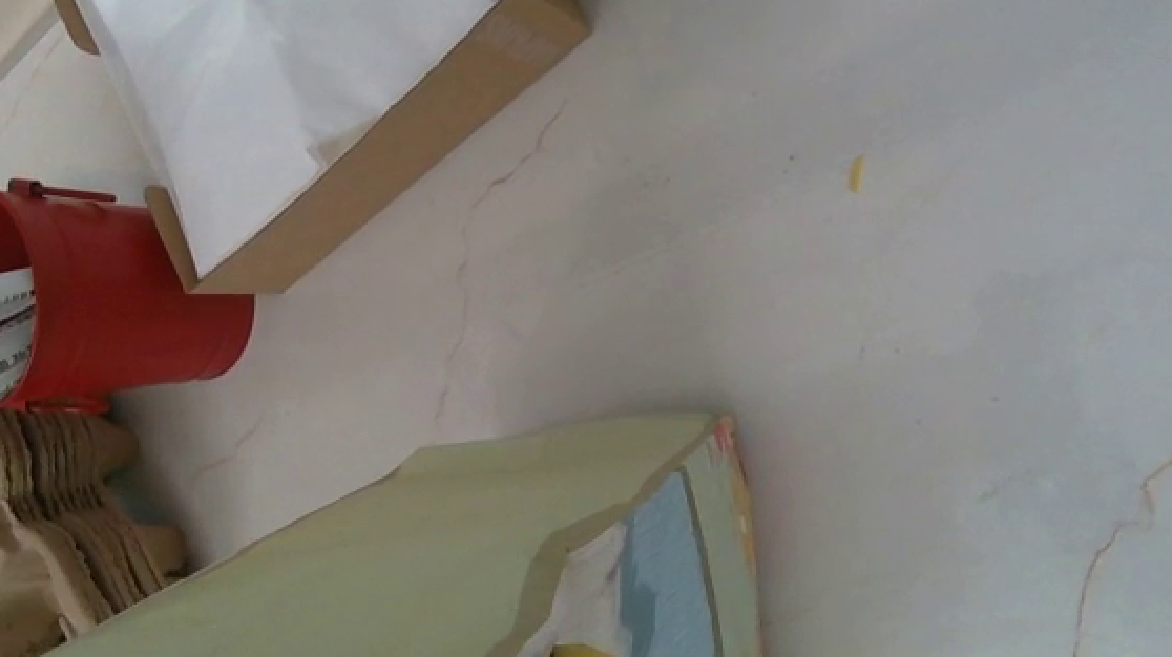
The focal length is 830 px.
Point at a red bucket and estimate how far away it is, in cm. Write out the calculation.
Position in the image: (118, 324)
Opposite edges: (88, 194), (88, 408)
Span in pixels = 408 - 194 = 214 px
Actual span: about 10.2 cm
Depth = focal length * actual span / span in pixels = 830 * 10.2 / 214 = 39.6 cm
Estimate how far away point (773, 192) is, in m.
0.298
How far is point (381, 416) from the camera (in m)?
0.398
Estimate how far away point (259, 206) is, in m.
0.357
